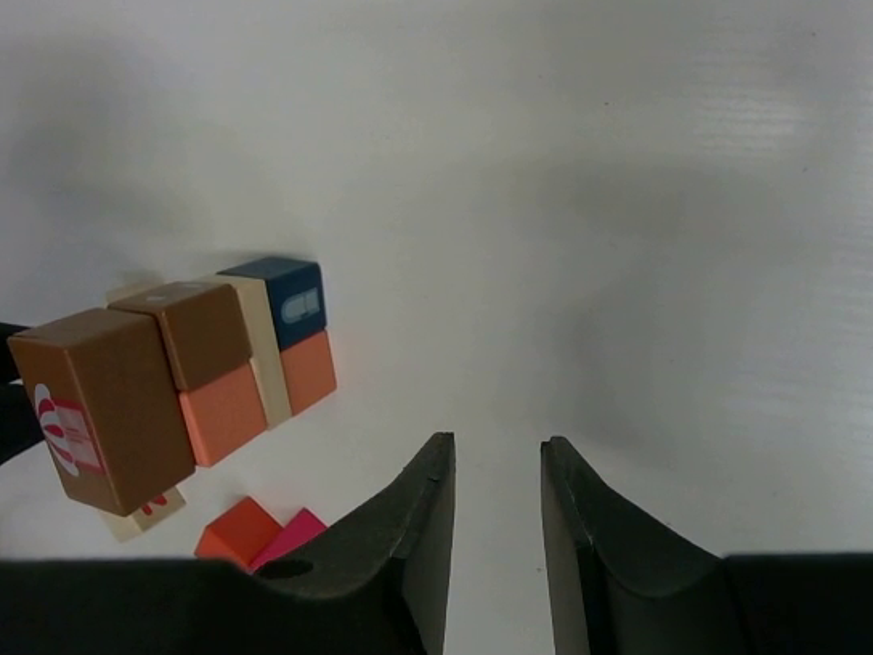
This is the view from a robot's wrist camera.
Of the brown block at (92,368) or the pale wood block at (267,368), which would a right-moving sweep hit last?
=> The pale wood block
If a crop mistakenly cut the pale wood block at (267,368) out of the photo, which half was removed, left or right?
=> Left
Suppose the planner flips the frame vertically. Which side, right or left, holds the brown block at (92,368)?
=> Left
